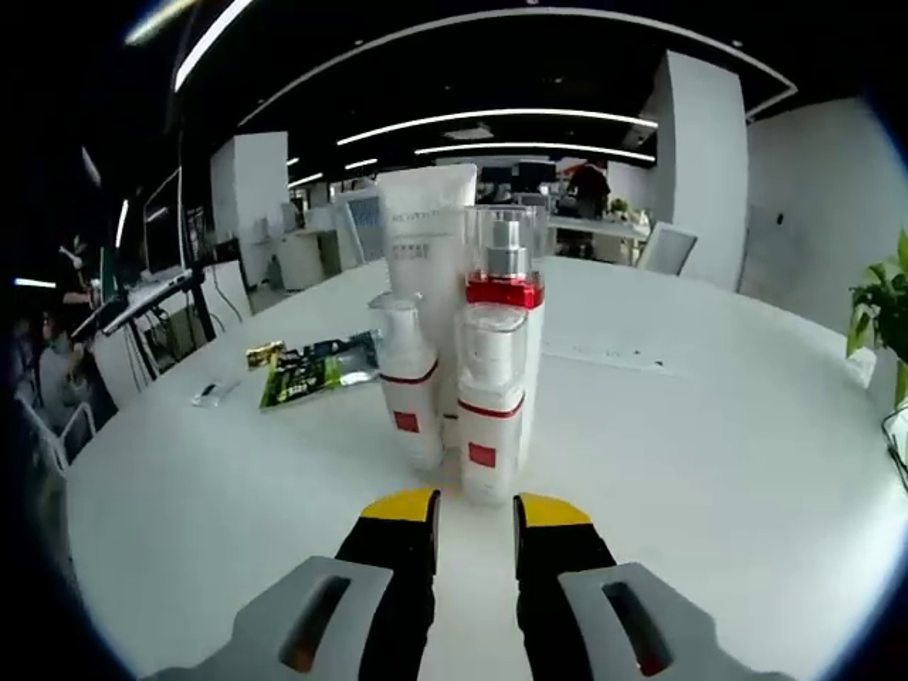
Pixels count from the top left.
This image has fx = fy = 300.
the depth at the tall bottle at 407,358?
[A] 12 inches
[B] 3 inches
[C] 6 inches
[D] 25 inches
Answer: C
